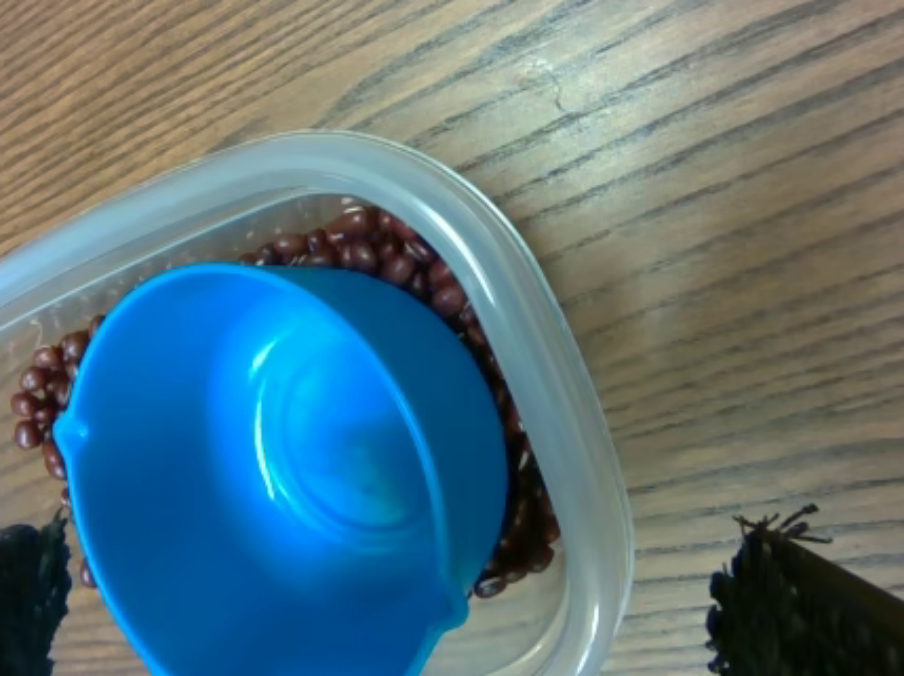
> Depth reading at the blue scoop?
17.0 centimetres
> With a tolerance of 2.3 centimetres, is the gripper pointed at the blue scoop?
nope
